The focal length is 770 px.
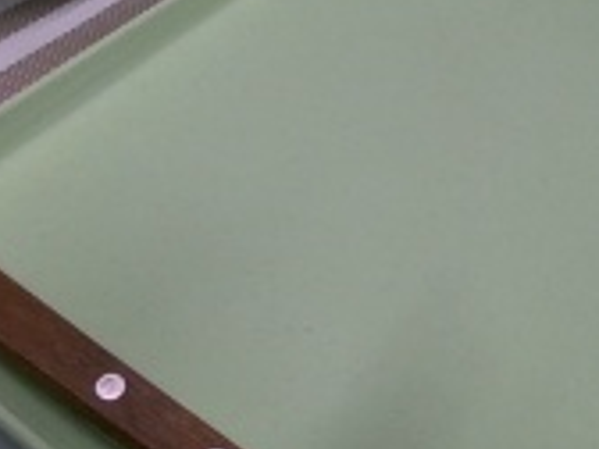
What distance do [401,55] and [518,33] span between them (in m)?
0.049

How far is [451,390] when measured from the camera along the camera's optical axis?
18.4 centimetres

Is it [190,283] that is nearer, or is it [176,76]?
[190,283]

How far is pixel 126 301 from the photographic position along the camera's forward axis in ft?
0.608

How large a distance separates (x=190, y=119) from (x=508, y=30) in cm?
12.5

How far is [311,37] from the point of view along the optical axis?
260mm

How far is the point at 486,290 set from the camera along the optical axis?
20.4cm

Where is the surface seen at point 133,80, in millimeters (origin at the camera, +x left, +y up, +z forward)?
(51, 44, 234)

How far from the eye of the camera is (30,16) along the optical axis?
251mm

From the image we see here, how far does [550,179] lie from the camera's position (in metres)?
0.234

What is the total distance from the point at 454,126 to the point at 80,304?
0.416 ft

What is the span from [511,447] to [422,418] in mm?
21

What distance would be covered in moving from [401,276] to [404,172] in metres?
0.037

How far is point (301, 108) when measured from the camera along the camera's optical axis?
23.7 cm

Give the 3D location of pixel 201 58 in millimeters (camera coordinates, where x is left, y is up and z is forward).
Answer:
(32, 53, 245)

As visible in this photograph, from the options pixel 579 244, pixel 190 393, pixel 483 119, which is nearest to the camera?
pixel 190 393

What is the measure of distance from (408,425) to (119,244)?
83mm

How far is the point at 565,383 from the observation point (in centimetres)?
19.0

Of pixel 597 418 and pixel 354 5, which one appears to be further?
pixel 354 5

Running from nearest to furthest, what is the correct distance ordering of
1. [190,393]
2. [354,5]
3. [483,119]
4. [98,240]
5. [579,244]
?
[190,393]
[98,240]
[579,244]
[483,119]
[354,5]

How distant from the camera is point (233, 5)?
0.265m

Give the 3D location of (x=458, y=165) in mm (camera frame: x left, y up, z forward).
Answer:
(-47, 18, 232)

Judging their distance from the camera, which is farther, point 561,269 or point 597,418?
point 561,269
